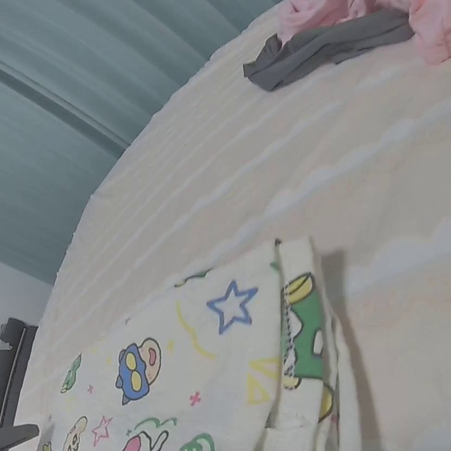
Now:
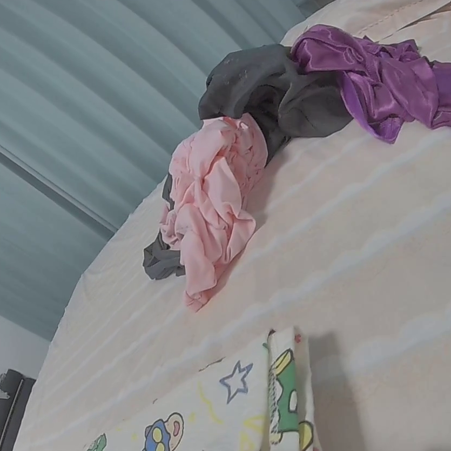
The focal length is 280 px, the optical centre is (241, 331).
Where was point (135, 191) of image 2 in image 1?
[155, 99]
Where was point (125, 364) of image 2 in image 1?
[269, 170]
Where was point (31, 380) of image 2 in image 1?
[34, 326]
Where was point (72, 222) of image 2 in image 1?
[80, 142]
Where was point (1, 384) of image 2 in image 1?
[3, 335]
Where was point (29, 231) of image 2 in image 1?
[31, 156]
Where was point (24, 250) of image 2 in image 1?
[24, 180]
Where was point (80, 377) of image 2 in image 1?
[130, 257]
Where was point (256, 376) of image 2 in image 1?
moved
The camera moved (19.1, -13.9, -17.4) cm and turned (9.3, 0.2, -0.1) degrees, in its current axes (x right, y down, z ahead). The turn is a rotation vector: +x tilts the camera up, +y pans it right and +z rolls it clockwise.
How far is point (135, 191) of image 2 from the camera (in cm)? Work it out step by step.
Same point in image 1: (155, 99)
Lens distortion: too large to triangulate
Depth by eye: about 144.9 cm
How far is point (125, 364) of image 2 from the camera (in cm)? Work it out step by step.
Same point in image 1: (269, 170)
Lens distortion: too large to triangulate
Depth by eye: about 39.0 cm
